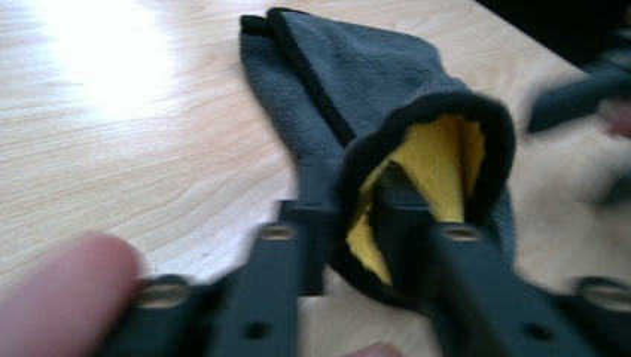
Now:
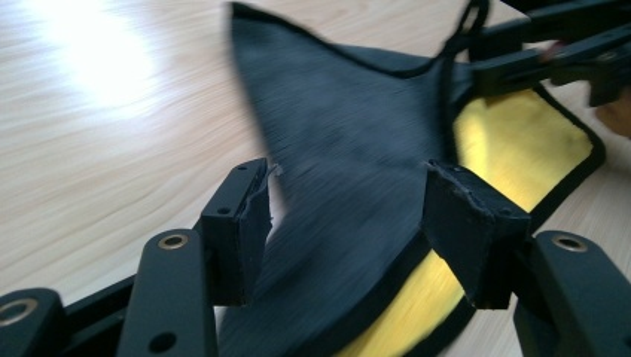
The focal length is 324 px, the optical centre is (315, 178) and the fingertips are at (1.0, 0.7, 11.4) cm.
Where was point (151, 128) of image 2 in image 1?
[174, 129]
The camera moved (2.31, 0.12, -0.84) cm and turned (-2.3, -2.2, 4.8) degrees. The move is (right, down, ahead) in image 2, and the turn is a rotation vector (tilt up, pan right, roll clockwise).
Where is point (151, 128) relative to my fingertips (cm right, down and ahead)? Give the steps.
Same point in image 1: (174, 129)
Lens distortion: small
Corrected for the turn = (174, 129) rotated by (2.3, 2.2, -4.8) degrees = (184, 128)
Disparity in x = 184 - 151 = 33 px
Pixels from centre = 184 - 315 = -131 px
Depth = (focal length * move right - pixels from centre * move ahead) / disparity = (324 * 2.31 - (-131) * (-0.84)) / 33 = (748.44 - 110.04) / 33 = 638.4 / 33 = 19.3 cm
Right of the camera = (x - centre x) * depth / focal length = (151 - 315) * 19.3 / 324 = -9.8 cm
Down from the camera = (y - centre y) * depth / focal length = (128 - 178) * 19.3 / 324 = -3.0 cm
From the fingertips = (right, down, depth) - fingertips = (-9.8, -3.0, 19.3) - (1.0, 0.7, 11.4) = (-10.8, -3.7, 7.9) cm
Would the fingertips close on that exact spot? no
